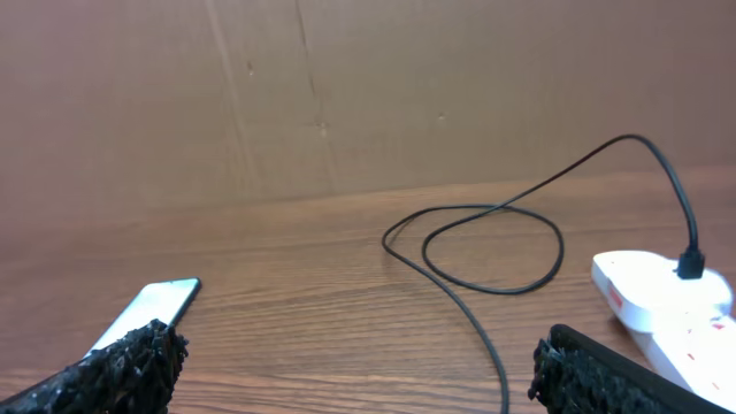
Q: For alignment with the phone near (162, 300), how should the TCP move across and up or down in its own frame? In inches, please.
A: You'd move 9.3 inches to the left and 8.2 inches down.
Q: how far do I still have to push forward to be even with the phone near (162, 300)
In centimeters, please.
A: About 27.2 centimeters along the axis.
